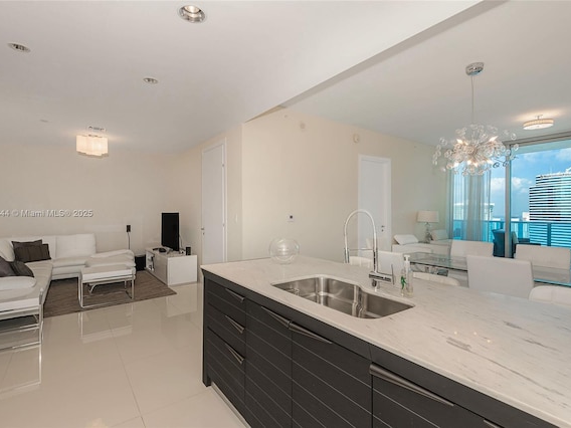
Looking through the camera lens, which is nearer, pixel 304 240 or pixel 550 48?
pixel 550 48

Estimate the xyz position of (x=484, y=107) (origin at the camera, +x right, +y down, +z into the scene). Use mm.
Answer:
(2684, -1449, 3958)

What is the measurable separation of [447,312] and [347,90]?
9.43 ft

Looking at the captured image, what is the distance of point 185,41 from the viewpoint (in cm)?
206

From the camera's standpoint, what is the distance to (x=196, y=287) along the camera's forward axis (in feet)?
16.5

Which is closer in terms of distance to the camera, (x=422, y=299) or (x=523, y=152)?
(x=422, y=299)

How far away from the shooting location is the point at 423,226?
637 cm

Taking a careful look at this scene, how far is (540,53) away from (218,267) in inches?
132

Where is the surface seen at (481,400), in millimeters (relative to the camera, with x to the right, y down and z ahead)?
(508, 485, 761)

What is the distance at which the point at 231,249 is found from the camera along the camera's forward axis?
4.18m

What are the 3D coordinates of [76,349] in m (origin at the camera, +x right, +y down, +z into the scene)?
(-2.03, 1.31, 2.84)

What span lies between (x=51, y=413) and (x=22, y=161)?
5421mm

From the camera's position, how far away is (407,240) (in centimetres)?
570

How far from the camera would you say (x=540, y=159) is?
568cm

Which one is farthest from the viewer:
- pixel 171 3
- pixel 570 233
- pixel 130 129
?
pixel 570 233

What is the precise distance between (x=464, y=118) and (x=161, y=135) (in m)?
4.78

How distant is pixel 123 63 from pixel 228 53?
0.91 metres

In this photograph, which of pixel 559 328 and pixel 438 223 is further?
pixel 438 223

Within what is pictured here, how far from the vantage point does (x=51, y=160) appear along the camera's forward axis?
5.74m

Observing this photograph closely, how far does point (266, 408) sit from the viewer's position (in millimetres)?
1585

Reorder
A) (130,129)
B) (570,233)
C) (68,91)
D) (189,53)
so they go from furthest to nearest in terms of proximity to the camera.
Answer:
1. (570,233)
2. (130,129)
3. (68,91)
4. (189,53)

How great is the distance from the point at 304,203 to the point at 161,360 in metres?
2.71

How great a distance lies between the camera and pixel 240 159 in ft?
12.8
